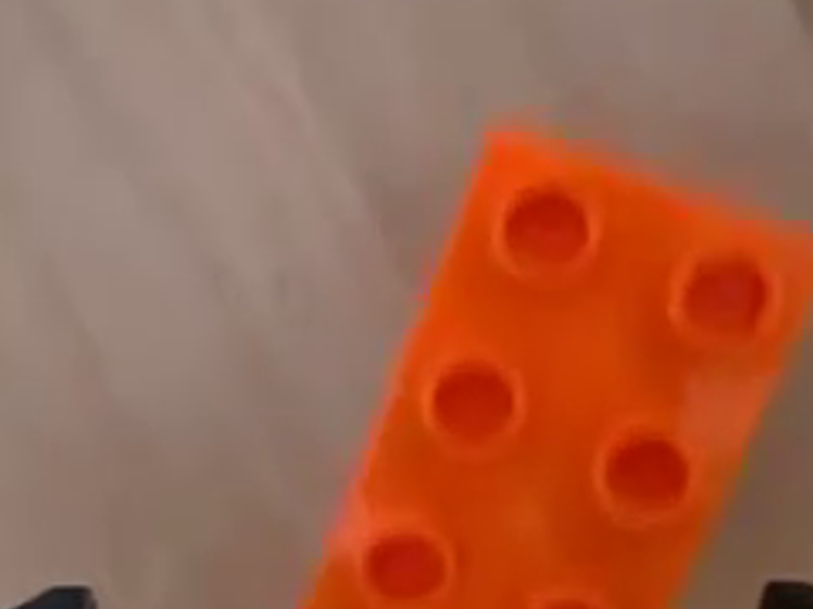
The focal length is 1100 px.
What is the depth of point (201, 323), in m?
0.122
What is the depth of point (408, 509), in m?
0.100
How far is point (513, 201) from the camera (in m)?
0.095
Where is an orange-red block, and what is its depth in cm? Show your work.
Location: (618, 302)
Opposite edges: (376, 427), (696, 557)
Size in pixels = √((696 - 376)² + (557 - 427)²) = 345 px
True size ≈ 3.1 cm
Distance from the camera = focal length · true size / size in pixels = 1100 · 3.1 / 345 = 9.9 cm
